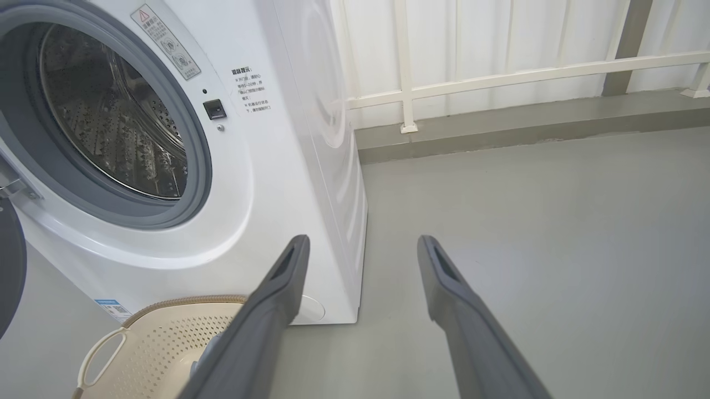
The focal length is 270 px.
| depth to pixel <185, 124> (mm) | 329 |
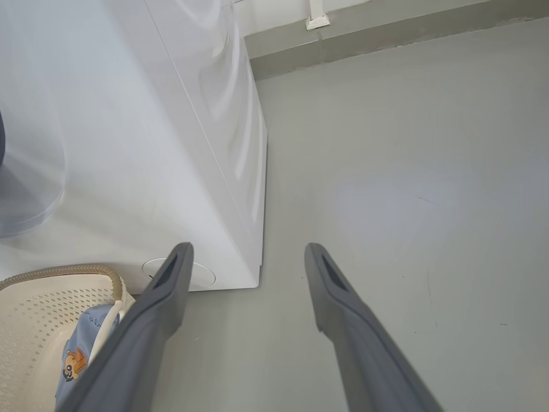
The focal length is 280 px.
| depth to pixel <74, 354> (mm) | 353 |
